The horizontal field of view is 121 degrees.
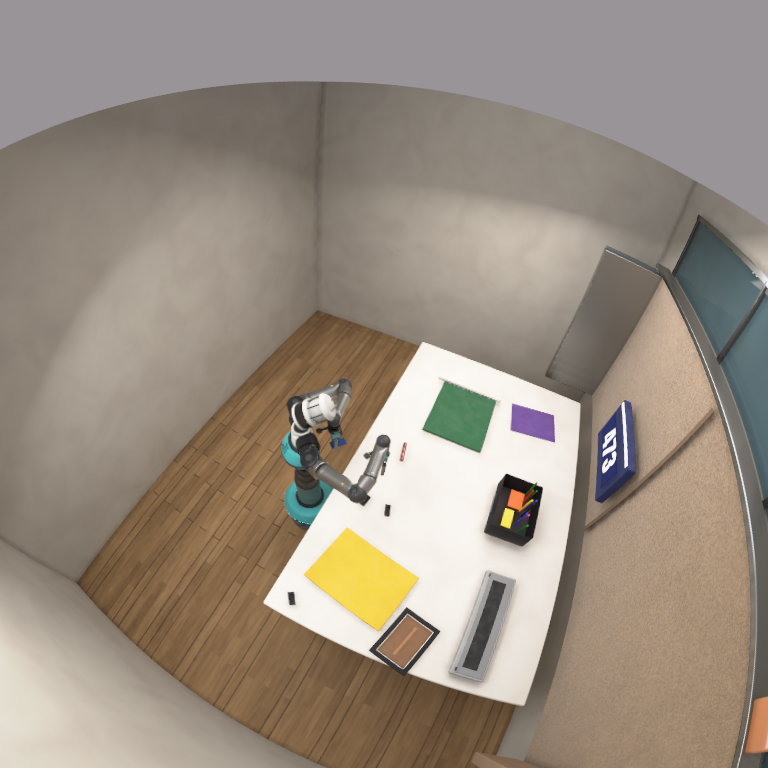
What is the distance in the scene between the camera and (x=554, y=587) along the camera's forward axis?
1686 mm

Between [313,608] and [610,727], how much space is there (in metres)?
1.47

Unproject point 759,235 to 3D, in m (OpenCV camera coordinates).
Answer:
(1.934, -0.765, 1.031)

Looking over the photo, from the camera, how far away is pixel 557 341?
3337mm

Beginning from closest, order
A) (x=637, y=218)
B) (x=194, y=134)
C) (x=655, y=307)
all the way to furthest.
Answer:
(x=194, y=134)
(x=655, y=307)
(x=637, y=218)

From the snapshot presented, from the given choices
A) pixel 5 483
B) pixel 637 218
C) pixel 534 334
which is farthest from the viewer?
pixel 534 334

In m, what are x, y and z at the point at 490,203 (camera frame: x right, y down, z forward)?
(0.913, -1.547, 2.763)

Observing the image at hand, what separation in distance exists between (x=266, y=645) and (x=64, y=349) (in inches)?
88.31

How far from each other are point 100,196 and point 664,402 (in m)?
3.27

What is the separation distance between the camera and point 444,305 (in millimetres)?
3654

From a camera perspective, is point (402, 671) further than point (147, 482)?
No

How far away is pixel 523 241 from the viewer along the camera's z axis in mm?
2859

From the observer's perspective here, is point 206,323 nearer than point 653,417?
No

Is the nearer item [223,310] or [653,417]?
[653,417]

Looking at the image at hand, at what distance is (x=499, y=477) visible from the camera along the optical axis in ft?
7.17

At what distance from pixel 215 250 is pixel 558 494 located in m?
3.00

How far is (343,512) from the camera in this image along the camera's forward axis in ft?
6.36

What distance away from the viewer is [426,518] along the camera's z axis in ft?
6.43

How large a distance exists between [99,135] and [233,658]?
3.22 m

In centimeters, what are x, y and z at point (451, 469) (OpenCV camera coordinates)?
(42.2, 53.4, 220.2)

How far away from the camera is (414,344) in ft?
13.64

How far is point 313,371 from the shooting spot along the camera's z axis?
3.70 meters

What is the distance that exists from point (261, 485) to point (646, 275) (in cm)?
333.7
